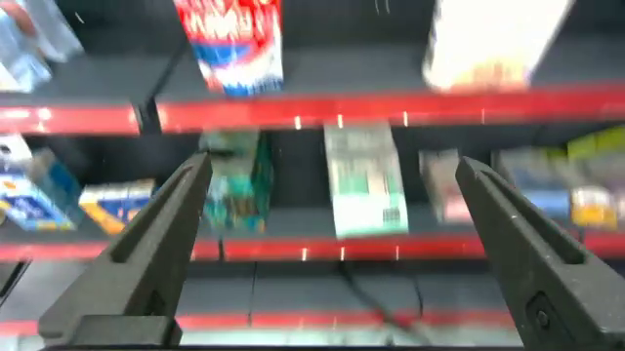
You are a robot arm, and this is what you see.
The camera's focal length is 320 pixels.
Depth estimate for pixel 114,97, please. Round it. The depth is 18 inches.
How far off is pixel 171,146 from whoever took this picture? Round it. Around 32 inches.
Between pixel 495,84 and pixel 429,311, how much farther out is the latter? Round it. by 20 inches
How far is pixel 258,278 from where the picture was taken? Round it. 40 inches from the camera.
